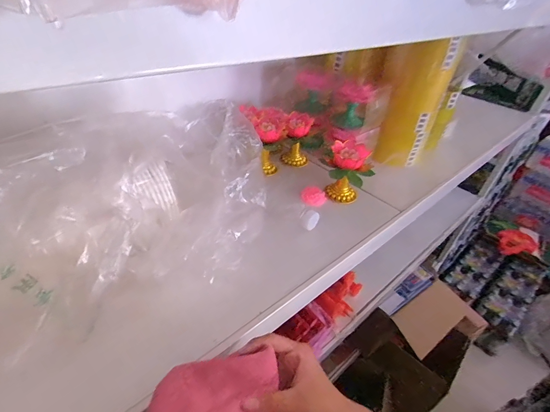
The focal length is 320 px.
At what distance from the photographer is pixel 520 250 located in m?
1.677

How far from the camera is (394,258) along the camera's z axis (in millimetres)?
1553

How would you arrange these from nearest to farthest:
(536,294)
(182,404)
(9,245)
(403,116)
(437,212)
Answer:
(182,404) → (9,245) → (403,116) → (437,212) → (536,294)

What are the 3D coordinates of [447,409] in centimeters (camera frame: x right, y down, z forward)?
(84.6, 99.9, 155.7)

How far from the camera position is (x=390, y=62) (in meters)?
0.688

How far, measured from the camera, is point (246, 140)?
1.509ft

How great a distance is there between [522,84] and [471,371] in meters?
1.293

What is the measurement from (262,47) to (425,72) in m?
0.363

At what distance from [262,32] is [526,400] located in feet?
4.725

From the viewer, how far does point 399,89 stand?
0.727 meters

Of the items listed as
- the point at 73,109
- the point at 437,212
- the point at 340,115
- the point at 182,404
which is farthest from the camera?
the point at 437,212

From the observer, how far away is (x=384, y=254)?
155.3 cm

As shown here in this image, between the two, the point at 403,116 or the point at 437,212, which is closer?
the point at 403,116

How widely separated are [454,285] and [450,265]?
0.099 meters

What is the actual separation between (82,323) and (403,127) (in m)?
0.795

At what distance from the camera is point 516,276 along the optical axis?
1.604 meters

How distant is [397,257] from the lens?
154.7 cm

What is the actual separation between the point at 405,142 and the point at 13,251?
0.849 m

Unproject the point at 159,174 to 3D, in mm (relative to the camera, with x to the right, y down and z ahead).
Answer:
(-154, -42, 422)

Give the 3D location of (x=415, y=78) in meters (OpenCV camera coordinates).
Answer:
(0.296, -0.269, 0.669)

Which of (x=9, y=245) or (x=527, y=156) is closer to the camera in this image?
(x=9, y=245)

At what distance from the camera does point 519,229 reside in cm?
189.0

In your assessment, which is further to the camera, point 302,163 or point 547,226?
point 547,226
